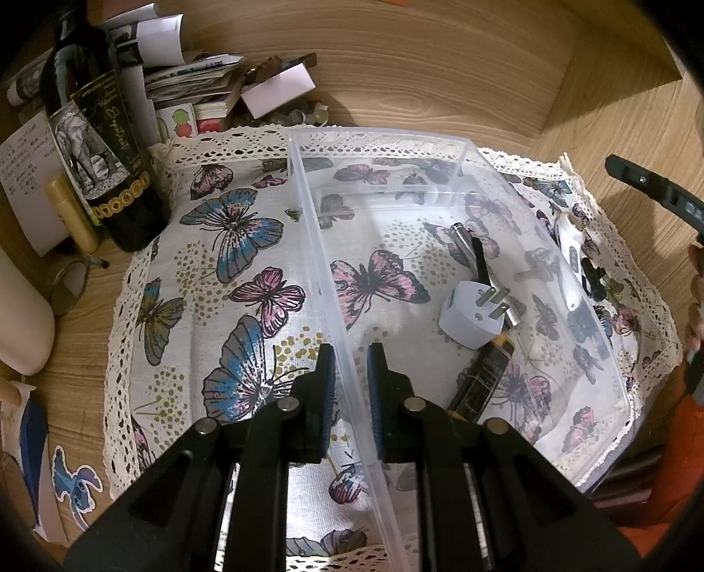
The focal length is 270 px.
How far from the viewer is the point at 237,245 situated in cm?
19.6

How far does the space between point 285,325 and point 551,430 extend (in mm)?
210

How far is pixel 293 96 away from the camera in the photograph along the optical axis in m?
0.221

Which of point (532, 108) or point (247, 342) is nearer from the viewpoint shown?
point (247, 342)

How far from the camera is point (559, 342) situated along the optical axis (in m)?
0.185

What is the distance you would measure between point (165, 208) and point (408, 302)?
0.233m

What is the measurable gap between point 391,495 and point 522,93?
53.9cm

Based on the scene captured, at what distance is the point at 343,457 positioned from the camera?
127 millimetres

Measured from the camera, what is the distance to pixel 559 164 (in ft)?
1.088

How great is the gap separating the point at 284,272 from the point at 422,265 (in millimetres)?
105

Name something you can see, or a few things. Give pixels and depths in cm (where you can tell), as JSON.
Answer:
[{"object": "cream cylinder", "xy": [22, 326]}, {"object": "clear plastic bin", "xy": [440, 150]}, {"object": "white plug adapter", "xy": [471, 321], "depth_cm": 15.3}, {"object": "butterfly cloth", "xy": [229, 247], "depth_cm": 19.4}, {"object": "dark wine bottle", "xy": [106, 145]}, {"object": "dark battery", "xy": [484, 379], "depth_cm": 15.0}]

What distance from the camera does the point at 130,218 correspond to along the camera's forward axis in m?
0.167

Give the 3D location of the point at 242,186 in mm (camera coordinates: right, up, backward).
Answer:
(-103, 92, -228)

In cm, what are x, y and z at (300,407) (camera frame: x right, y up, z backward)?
(-1.6, -3.8, -7.6)

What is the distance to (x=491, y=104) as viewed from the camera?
0.319m

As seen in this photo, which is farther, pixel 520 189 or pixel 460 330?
pixel 520 189

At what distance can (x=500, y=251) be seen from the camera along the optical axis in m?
0.232

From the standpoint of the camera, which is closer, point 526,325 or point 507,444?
point 507,444
